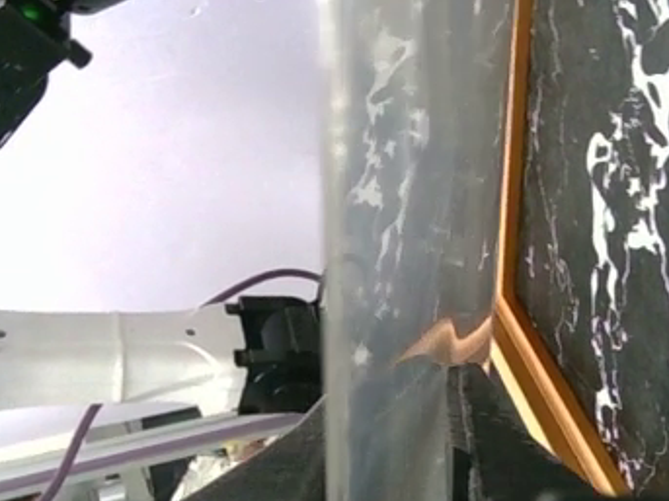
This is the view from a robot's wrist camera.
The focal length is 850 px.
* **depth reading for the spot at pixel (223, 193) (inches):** 36.3
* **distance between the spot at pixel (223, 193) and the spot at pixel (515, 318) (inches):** 22.2
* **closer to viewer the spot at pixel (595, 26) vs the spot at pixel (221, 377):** spot at pixel (595, 26)
